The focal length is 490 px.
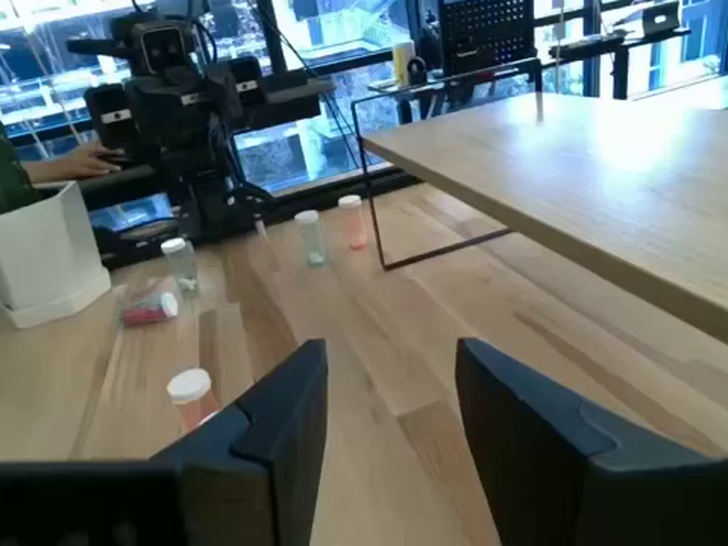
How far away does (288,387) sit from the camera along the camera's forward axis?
0.262 ft

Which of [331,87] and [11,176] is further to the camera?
[331,87]

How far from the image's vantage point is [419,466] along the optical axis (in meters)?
0.294

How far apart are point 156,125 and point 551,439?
53.6 centimetres

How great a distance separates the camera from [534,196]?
0.846 ft

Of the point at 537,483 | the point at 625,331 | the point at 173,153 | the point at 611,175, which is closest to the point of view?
the point at 537,483

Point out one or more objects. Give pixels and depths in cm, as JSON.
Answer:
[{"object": "tabletop", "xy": [358, 325], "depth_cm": 44.5}]

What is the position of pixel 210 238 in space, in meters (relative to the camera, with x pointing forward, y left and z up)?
(0.710, 0.224, 0.050)

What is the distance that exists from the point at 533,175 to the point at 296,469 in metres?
0.255

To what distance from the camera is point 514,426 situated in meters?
0.076

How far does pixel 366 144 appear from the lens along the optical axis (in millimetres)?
463

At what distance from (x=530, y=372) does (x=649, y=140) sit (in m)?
0.282

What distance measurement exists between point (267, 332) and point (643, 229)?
339 mm

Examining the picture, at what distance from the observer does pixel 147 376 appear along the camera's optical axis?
430mm

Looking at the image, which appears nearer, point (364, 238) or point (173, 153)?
point (364, 238)

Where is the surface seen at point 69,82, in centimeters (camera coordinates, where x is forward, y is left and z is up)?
(324.3, 199.4, 128.7)

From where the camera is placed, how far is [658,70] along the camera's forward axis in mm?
3568

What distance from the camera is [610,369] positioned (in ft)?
1.118
